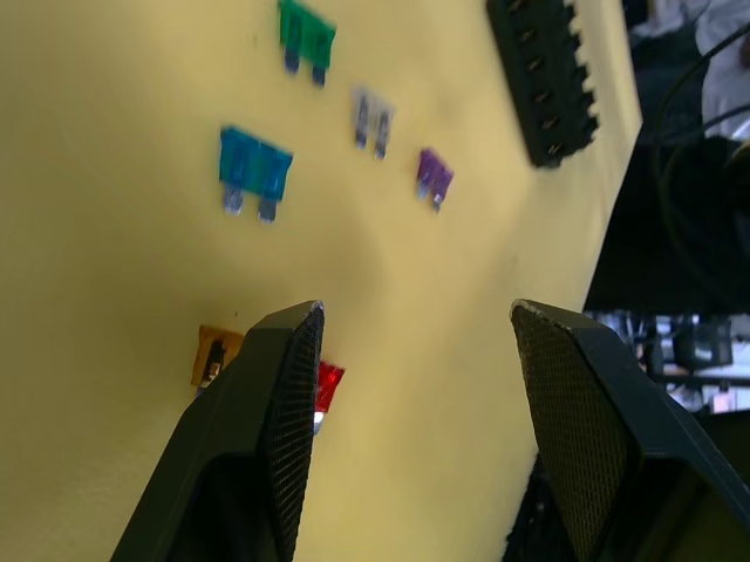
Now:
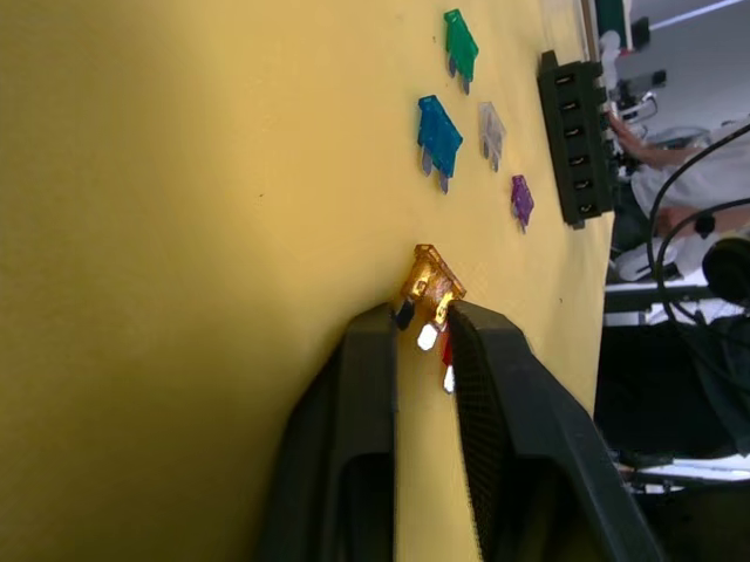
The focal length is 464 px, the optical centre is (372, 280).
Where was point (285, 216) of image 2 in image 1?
out of view
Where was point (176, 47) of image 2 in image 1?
out of view
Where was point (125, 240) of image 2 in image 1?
out of view
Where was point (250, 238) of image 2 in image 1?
out of view
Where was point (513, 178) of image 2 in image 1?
[421, 152]
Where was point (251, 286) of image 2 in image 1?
out of view
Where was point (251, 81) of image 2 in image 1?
out of view
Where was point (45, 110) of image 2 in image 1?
out of view
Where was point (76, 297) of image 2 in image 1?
out of view
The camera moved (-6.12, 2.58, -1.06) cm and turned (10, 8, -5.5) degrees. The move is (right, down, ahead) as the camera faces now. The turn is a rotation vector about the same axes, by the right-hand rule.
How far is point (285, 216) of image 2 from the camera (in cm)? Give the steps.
In image 1: out of view, so can't triangulate
Estimated depth: about 7.5 cm
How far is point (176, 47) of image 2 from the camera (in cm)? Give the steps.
In image 1: out of view, so can't triangulate
Estimated depth: about 6.2 cm
